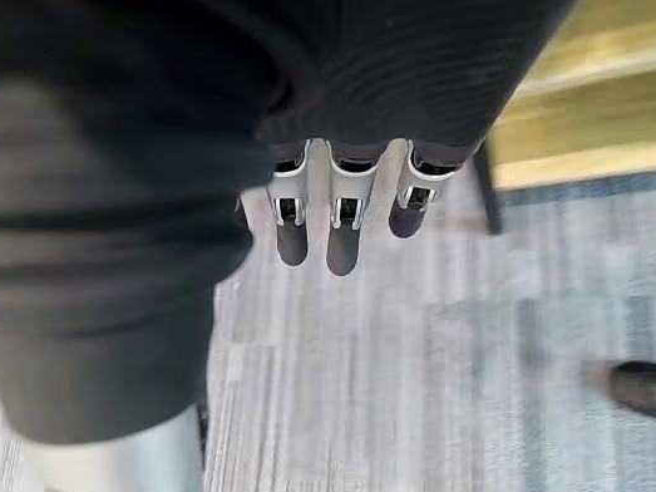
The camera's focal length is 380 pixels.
1. Find the distance between point (573, 320) and the camera. Give it in millimetres. Reply in plain English.
Close to 501 millimetres.
2. Say which is nearer to the lens: point (24, 463) or point (53, 147). Reply in plain English.
It's point (53, 147).
3. Which object has the greater depth, point (572, 279) or point (620, 109)? Reply in plain English.
My answer is point (572, 279).
